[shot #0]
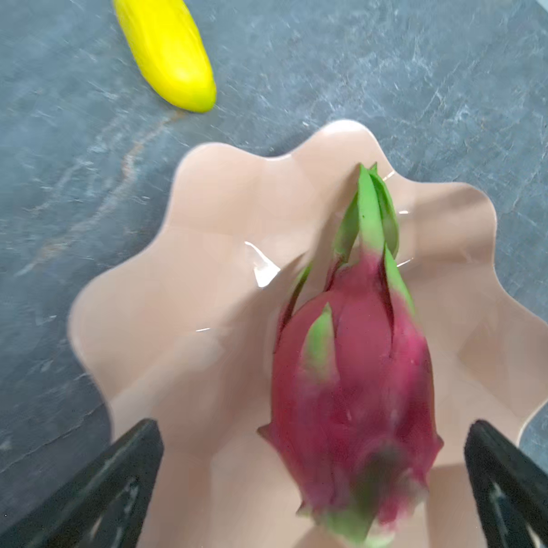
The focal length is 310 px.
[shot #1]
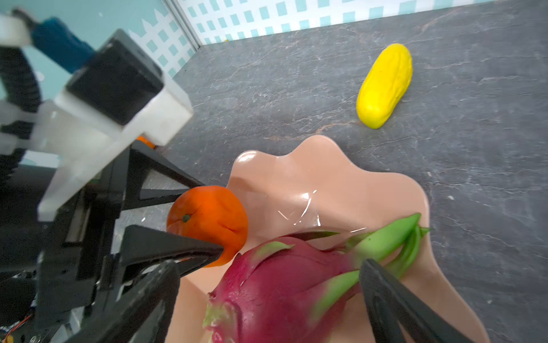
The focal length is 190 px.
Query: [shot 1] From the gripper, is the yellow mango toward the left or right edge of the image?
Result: Right.
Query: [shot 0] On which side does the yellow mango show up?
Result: Left.
